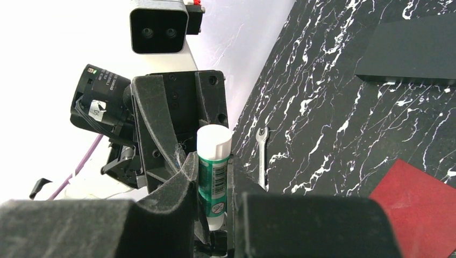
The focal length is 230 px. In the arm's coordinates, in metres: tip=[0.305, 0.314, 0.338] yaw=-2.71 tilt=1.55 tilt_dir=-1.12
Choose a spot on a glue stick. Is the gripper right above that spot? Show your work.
Glue stick: at (214, 135)
Where the gripper would land: (429, 230)
Gap right in the image: about 0.022 m (measured parallel to the ground, though from here the point appears left of the landing spot)
Gap up in the image: about -0.001 m
Image right, in the arm's axes = (cos(yaw), sin(yaw)) = (cos(-2.71), sin(-2.71)) = (-0.908, -0.418)
Image up, in the arm's axes = (-sin(yaw), cos(yaw)) = (0.418, -0.908)
Move = gap right * image right + gap up * image up = 0.022 * (-0.908, -0.418) + (-0.001) * (0.418, -0.908) = (-0.020, -0.008) m
New position = tip + move = (0.305, 0.314) + (-0.020, -0.008) = (0.285, 0.306) m
Length of the move = sqrt((-0.020)^2 + (-0.008)^2) = 0.022 m
Lined up (within 0.02 m)? 0.022 >= 0.02, so no
